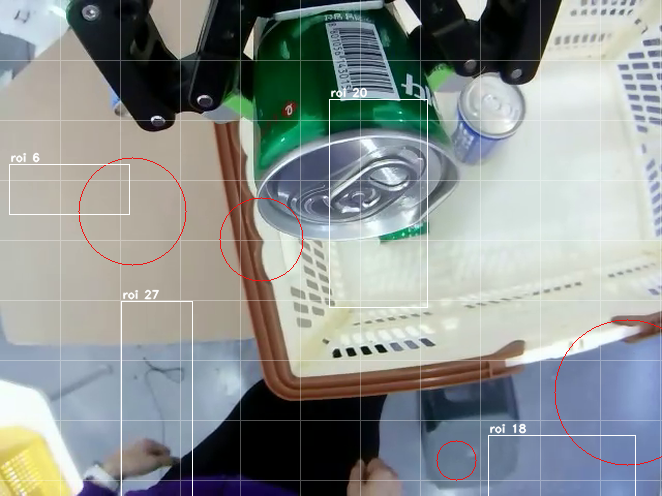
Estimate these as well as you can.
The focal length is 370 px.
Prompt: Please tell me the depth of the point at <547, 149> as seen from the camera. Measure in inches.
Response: That's 13.4 inches.

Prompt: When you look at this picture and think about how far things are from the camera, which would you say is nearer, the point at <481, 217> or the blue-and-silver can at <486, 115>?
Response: Pretty sure it's the blue-and-silver can at <486, 115>.

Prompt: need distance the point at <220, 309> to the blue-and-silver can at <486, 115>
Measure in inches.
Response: Somewhere around 14.7 inches.

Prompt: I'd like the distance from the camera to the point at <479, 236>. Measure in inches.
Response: Looks like 14.4 inches.

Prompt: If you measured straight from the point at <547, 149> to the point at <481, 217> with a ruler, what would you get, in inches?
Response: Looks like 4.2 inches.

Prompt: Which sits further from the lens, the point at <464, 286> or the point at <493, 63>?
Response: The point at <464, 286>, by depth.

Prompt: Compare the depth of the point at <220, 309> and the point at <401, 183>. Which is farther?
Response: The point at <220, 309> is the more distant one.

